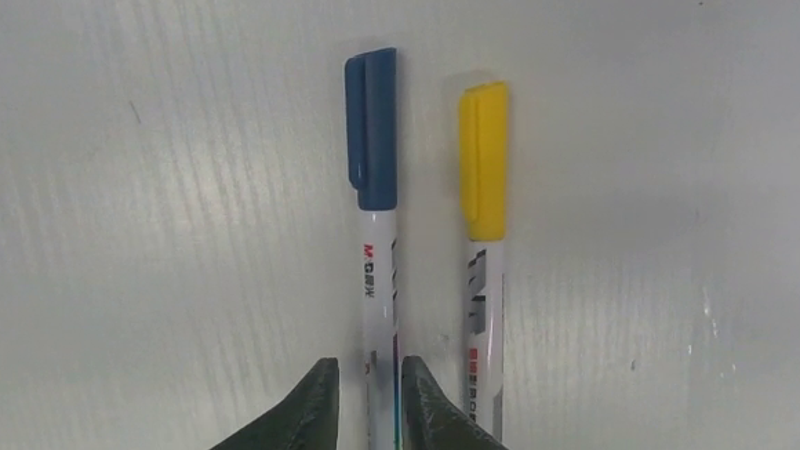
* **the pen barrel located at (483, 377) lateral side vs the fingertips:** Right
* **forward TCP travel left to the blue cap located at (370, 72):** 1.8 inches
